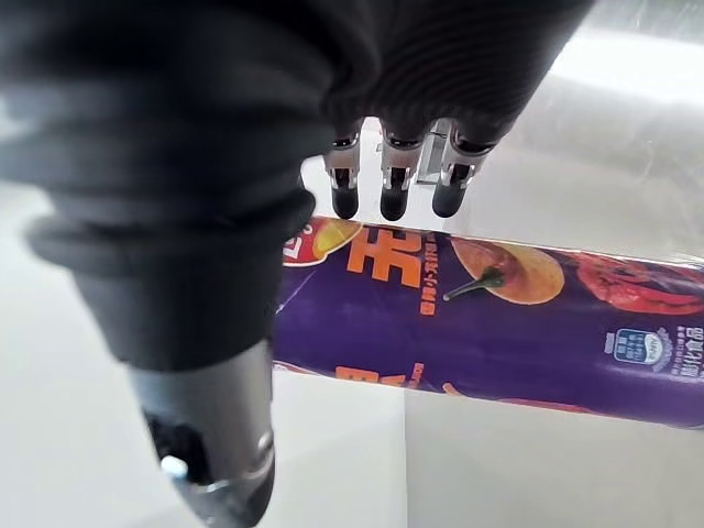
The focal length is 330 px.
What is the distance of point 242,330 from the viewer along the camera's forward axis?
0.066 meters

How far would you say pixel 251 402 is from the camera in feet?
0.243

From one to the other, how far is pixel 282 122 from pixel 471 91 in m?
0.053

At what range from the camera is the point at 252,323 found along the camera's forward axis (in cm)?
6.7

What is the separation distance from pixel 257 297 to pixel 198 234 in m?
0.017

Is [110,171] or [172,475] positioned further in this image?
[172,475]

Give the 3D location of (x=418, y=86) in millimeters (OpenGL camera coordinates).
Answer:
(17, 44, -78)

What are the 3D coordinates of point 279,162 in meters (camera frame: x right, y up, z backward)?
(-0.010, 0.019, -0.054)

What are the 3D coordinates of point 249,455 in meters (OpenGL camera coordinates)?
(-0.022, -0.042, -0.078)

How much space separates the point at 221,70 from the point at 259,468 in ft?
0.271

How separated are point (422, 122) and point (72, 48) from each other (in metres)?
0.078

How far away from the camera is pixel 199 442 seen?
7.3 centimetres

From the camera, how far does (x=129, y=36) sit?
39 millimetres

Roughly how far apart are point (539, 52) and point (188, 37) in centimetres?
6.8

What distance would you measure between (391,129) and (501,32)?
0.064 metres

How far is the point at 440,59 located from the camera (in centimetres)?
7.1

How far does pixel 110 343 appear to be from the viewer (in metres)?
0.064

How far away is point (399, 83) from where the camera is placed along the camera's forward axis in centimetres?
7.7

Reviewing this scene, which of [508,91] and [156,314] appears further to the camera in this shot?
[508,91]

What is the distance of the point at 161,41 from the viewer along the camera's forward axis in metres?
0.039

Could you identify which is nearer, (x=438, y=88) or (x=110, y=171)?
(x=110, y=171)
